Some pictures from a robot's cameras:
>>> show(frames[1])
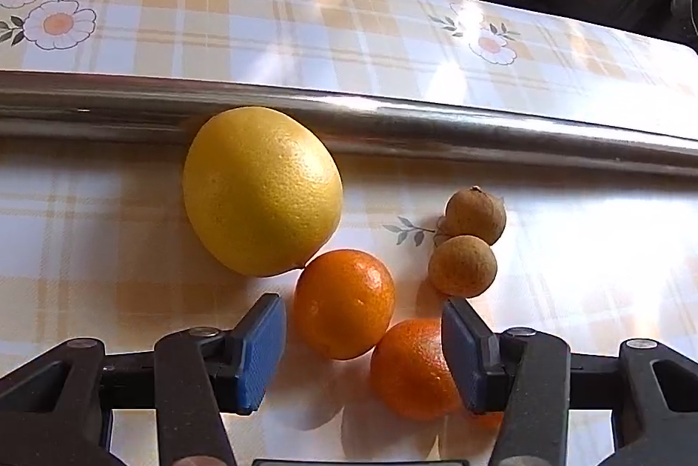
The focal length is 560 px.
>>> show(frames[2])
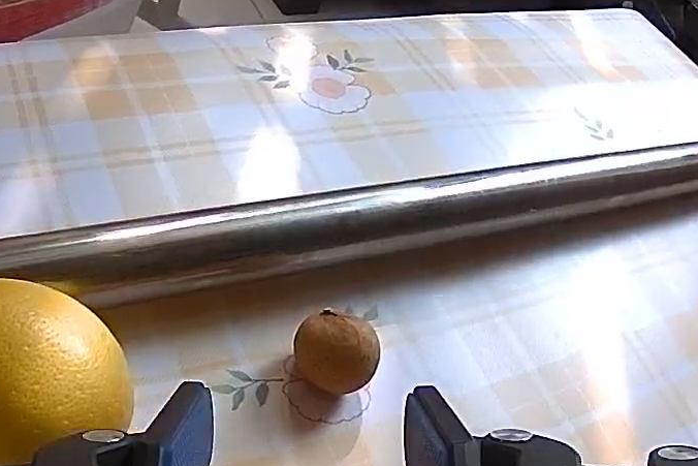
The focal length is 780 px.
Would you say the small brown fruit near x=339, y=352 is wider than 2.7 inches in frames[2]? No
